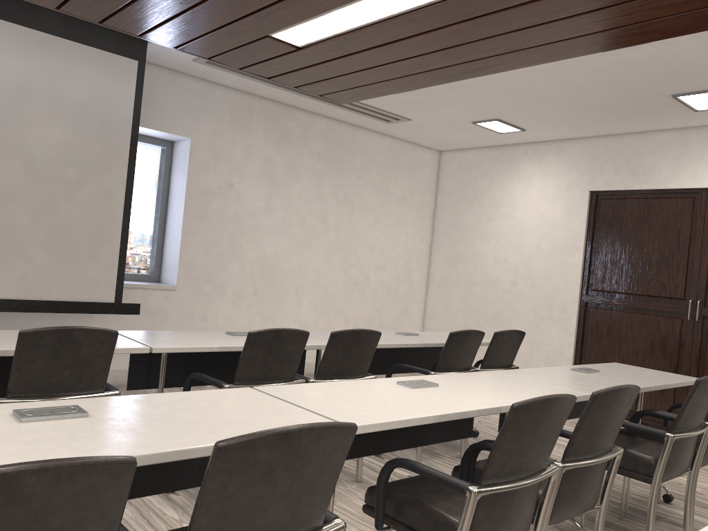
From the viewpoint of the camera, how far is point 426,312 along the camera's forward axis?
323 inches

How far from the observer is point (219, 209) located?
20.1 ft

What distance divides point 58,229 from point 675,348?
18.2 ft

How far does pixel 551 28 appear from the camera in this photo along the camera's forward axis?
2.83 meters

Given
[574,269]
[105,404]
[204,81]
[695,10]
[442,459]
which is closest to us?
[105,404]

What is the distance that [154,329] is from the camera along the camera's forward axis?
226 inches

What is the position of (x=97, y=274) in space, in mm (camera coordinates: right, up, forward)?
(-1990, -65, 4752)

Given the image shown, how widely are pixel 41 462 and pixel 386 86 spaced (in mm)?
3454

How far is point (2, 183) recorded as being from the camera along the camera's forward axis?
4285 mm

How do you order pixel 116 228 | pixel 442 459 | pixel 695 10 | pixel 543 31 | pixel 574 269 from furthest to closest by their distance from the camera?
pixel 574 269, pixel 116 228, pixel 442 459, pixel 543 31, pixel 695 10

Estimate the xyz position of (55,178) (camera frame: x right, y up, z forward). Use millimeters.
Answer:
(-2194, 640, 4509)

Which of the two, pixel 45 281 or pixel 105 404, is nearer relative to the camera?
pixel 105 404

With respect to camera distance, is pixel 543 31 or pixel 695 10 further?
pixel 543 31

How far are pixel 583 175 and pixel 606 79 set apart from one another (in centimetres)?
203

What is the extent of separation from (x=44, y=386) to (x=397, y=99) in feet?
14.5

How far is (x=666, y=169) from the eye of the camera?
604cm

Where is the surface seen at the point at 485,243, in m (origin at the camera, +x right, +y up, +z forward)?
(1.62, 0.28, 7.59)

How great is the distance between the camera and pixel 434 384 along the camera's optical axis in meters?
2.73

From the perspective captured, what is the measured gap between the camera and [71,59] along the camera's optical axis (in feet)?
14.9

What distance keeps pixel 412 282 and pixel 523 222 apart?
165 cm

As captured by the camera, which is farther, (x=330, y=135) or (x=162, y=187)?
(x=330, y=135)

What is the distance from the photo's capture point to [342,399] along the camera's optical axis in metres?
2.28

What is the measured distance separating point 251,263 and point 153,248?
0.99 meters
